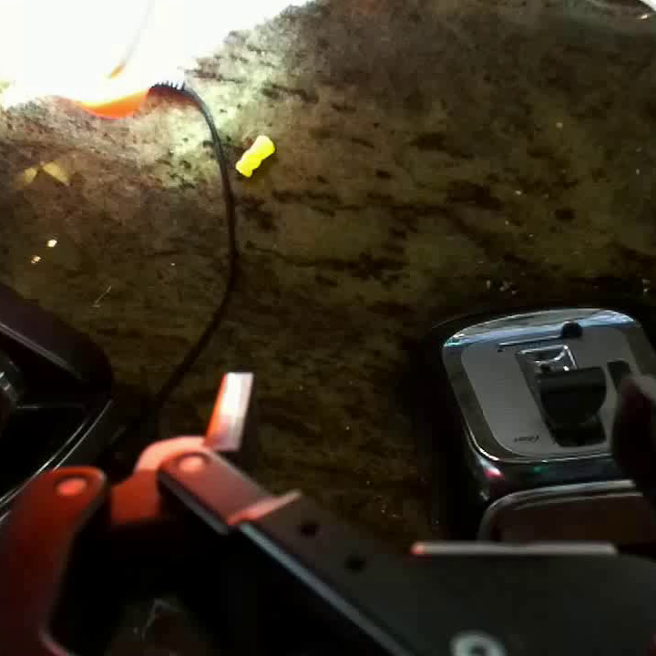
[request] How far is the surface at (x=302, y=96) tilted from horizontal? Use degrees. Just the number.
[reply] 0
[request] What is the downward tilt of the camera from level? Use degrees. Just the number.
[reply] 61
